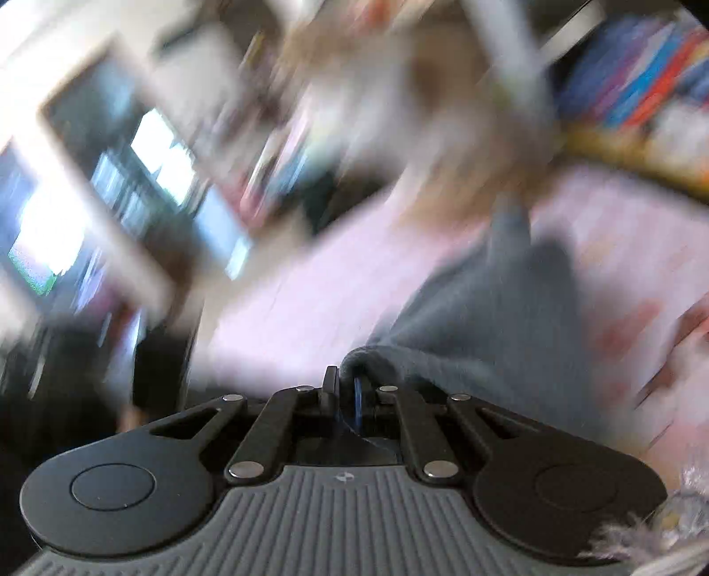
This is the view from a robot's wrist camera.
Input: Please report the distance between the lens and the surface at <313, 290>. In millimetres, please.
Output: 456mm.
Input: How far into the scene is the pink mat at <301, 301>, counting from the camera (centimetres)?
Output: It's 45.1cm away.
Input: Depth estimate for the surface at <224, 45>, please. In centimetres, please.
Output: Depth: 234.2cm.
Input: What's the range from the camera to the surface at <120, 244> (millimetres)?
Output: 2700mm or so.
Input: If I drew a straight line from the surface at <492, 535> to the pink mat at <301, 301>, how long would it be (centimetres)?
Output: About 42.2cm, straight-line.
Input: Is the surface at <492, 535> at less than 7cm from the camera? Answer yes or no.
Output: yes
